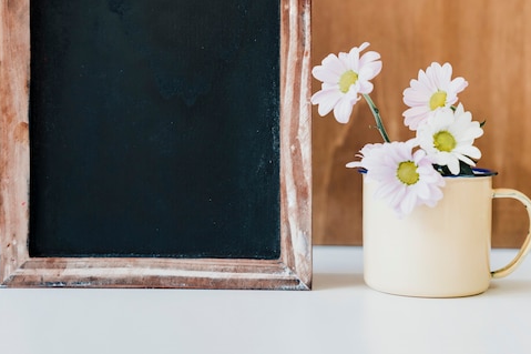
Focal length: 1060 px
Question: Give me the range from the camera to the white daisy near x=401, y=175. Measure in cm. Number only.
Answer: 64.3

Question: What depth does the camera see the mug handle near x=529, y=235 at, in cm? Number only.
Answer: 67.6

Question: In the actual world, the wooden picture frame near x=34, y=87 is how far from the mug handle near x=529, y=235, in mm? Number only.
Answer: 331

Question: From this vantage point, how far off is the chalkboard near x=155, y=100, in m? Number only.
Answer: 0.685

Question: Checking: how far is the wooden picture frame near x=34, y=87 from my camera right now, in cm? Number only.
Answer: 68.2

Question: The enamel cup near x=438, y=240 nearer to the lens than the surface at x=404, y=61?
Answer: Yes

